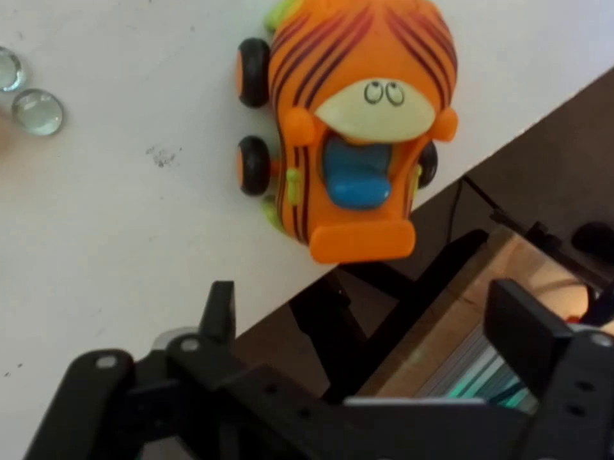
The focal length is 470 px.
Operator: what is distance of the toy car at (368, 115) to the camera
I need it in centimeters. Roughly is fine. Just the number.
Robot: 18
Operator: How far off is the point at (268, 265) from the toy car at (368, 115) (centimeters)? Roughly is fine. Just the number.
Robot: 12
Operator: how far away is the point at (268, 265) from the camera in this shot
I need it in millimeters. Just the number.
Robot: 266
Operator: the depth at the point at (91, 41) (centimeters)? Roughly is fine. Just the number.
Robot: 20
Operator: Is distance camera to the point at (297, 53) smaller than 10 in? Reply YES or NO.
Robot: YES.
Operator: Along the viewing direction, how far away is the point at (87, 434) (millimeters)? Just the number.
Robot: 82
